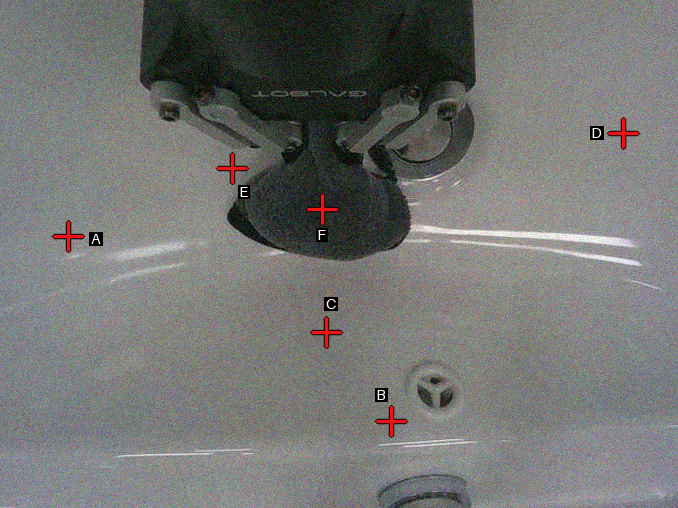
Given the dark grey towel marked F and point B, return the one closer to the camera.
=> The dark grey towel marked F.
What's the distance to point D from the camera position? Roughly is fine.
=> 24 centimeters.
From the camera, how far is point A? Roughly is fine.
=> 22 centimeters.
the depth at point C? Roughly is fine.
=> 23 centimeters.
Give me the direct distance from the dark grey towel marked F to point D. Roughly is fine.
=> 19 centimeters.
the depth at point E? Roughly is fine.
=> 23 centimeters.
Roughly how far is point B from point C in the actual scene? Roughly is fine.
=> 6 centimeters.
